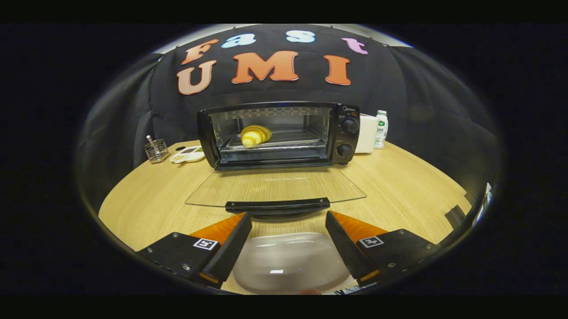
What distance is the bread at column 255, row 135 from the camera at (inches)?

12.5 in, roughly.

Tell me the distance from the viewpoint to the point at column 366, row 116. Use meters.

Looks like 0.392 m.

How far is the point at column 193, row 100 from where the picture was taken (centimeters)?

Around 66.1 cm.

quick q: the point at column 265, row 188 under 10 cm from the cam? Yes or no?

no

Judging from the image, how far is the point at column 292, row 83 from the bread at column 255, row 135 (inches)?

Roughly 22.2 in in a straight line.

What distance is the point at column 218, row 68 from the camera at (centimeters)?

56.6 cm from the camera.

